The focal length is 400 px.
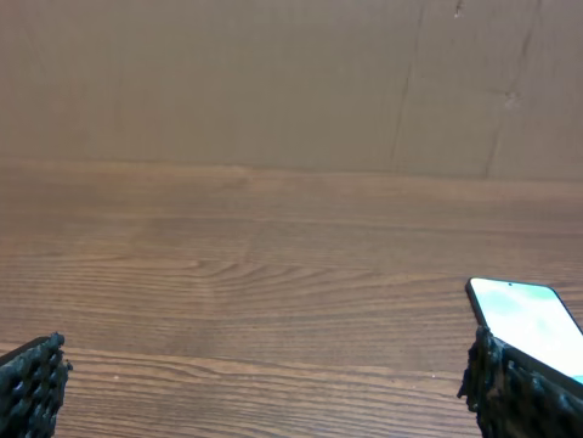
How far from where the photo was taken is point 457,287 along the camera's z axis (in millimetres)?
393

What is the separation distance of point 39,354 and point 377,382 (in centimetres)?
25.9

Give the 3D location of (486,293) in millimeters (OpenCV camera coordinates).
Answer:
(176, 68, 376)

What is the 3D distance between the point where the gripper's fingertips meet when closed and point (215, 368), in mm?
214

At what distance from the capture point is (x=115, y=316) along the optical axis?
12.80 inches

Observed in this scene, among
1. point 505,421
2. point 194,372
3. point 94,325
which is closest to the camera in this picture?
point 505,421

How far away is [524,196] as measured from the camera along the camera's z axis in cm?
57.9

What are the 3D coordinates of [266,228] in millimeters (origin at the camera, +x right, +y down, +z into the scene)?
(-30, 11, 466)

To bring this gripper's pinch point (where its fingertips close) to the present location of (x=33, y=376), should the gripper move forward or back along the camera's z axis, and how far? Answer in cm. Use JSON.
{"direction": "back", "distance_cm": 1.9}

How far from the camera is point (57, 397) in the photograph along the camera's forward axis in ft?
0.282

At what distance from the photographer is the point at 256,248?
16.81 inches

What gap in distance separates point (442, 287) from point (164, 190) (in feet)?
1.196

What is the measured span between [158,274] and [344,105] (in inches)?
14.35

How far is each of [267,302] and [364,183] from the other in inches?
11.57

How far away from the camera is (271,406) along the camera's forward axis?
0.874ft

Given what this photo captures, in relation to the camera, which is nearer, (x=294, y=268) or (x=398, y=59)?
(x=294, y=268)

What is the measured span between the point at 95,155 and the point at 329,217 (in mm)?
398

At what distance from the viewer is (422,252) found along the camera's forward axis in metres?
0.441

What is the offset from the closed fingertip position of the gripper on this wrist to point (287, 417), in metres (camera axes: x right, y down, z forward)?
(0.007, 0.097, 0.166)

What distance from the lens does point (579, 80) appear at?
573 millimetres

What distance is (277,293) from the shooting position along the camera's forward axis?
36.6 cm

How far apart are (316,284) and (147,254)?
7.01 inches

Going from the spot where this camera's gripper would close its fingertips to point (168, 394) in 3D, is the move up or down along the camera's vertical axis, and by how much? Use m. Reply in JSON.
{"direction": "down", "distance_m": 0.088}

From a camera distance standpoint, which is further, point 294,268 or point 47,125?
point 47,125

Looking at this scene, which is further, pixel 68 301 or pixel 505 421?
pixel 68 301

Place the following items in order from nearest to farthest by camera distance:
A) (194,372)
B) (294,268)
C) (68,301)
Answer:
(194,372) < (68,301) < (294,268)

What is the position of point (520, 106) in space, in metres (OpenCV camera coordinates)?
(0.323, -0.159, 0.588)
